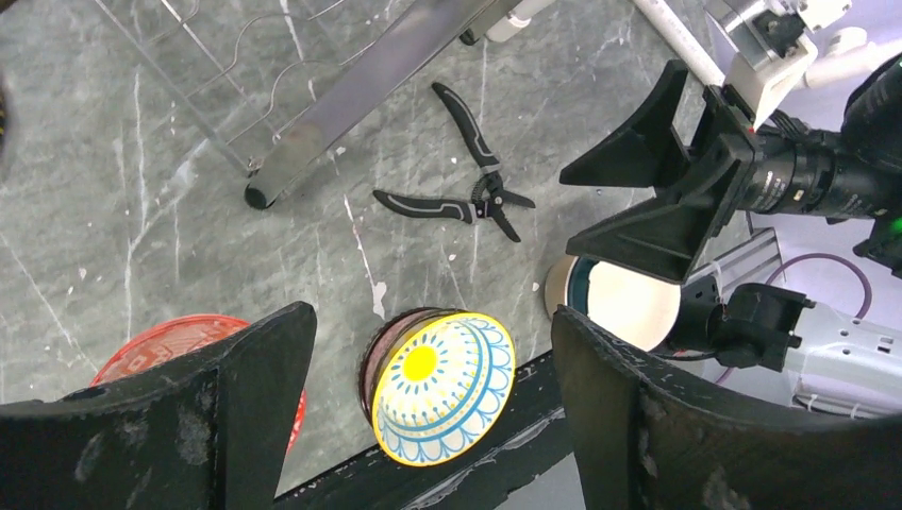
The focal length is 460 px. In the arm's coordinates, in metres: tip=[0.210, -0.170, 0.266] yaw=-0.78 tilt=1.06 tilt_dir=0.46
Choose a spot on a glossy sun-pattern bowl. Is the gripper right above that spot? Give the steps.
Glossy sun-pattern bowl: pixel (446, 379)
Spot straight below the gripper: (283, 300)
Gap right in the picture ≈ 0.124 m
Gap up in the picture ≈ -0.064 m
Picture right, in the arm's axes = (cos(yaw), sin(yaw)) = (cos(-0.78), sin(-0.78)) = (0.711, -0.703)
Picture up, in the arm's axes = (-sin(yaw), cos(yaw)) = (0.703, 0.711)
Move = gap right · picture right + gap up · picture up = 0.124 · (0.711, -0.703) + (-0.064) · (0.703, 0.711) = (0.043, -0.133) m
Goal = tip + move = (0.210, -0.170) + (0.043, -0.133) = (0.253, -0.303) m
Distance to move = √(0.043² + (-0.133)²) = 0.140 m
Lined up (within 0.02 m)? 0.140 ≥ 0.02, so no
